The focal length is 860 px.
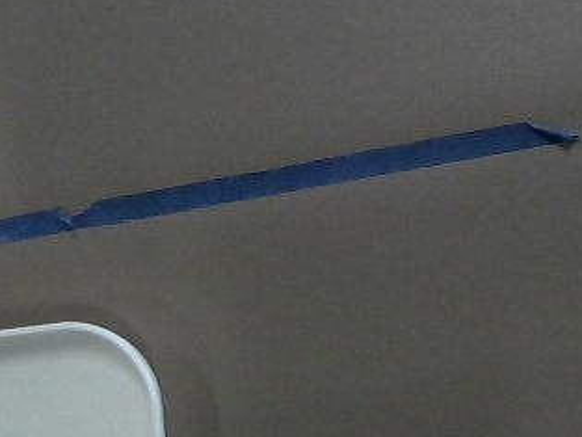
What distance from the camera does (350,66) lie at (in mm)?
324

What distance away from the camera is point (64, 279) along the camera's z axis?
0.345 m

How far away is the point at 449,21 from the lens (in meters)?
0.316

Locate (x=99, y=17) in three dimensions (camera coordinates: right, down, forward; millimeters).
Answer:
(-76, -80, 348)

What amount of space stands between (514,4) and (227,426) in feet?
0.623

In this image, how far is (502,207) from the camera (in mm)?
308

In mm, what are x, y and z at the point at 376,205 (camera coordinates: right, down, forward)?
(32, -5, 319)

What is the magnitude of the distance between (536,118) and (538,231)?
4.1cm

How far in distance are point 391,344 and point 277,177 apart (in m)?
0.076

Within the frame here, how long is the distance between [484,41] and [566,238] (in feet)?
0.258

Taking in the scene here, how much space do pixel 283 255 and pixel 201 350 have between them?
48 millimetres

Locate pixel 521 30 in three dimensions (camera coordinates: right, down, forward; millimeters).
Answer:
(85, -69, 310)

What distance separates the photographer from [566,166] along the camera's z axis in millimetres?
304

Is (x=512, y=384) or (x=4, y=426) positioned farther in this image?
(x=4, y=426)

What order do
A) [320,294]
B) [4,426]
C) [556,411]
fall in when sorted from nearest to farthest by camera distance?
[556,411] → [320,294] → [4,426]

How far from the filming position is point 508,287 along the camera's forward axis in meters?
0.307

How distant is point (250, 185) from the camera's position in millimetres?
330

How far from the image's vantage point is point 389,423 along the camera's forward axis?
0.313m

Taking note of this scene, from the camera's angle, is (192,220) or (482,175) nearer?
(482,175)

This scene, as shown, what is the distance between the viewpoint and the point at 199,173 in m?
0.335

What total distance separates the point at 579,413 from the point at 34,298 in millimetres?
211

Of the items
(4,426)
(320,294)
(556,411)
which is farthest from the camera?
(4,426)

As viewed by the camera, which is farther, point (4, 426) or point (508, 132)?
point (4, 426)
